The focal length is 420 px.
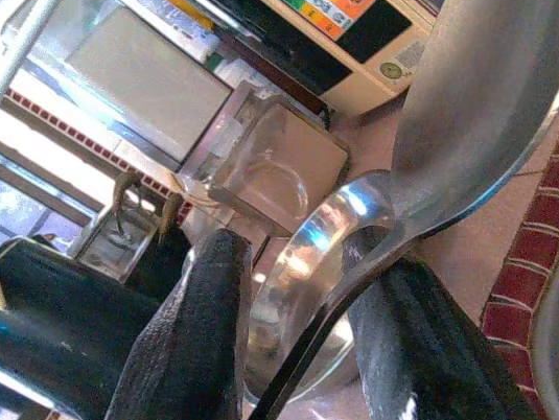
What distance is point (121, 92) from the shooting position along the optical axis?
395 mm

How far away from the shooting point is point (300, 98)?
52.8 centimetres

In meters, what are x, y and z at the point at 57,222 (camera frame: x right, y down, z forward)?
(-0.475, 0.025, 0.881)

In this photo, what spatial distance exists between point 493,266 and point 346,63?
242 mm

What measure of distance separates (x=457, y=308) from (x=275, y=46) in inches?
16.01

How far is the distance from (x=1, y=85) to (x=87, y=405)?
0.320m

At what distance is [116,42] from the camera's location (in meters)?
0.395

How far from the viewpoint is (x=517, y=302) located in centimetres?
19.0

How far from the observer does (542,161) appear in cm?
22.1

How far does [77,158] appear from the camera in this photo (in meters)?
0.855

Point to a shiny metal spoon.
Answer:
(485, 84)

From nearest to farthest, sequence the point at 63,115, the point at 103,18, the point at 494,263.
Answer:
the point at 494,263 < the point at 103,18 < the point at 63,115

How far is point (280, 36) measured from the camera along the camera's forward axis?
407mm

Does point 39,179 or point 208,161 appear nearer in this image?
point 208,161

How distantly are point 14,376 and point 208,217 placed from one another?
1.615 feet

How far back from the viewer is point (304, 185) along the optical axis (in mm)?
421

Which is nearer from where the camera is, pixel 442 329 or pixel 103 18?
pixel 442 329

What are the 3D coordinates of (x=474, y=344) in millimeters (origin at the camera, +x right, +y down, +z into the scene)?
(30, 20, 65)
